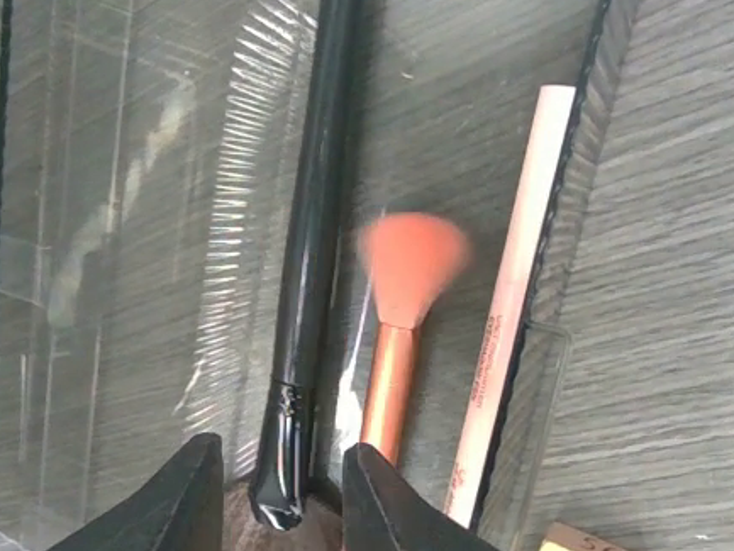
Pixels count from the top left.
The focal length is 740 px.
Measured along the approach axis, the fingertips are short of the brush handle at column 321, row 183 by 3 inches.
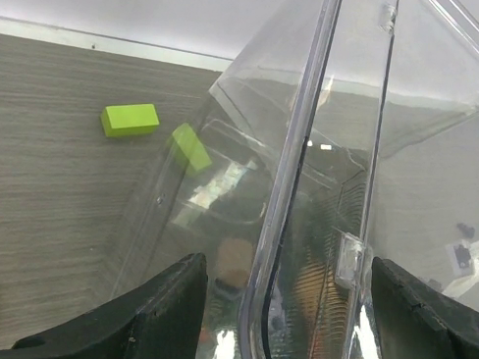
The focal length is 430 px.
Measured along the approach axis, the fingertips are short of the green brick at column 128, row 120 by 11 inches.
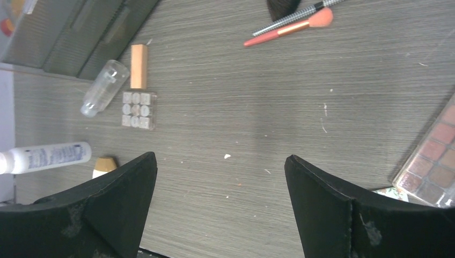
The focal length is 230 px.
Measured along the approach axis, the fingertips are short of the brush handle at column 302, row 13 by 9 inches.
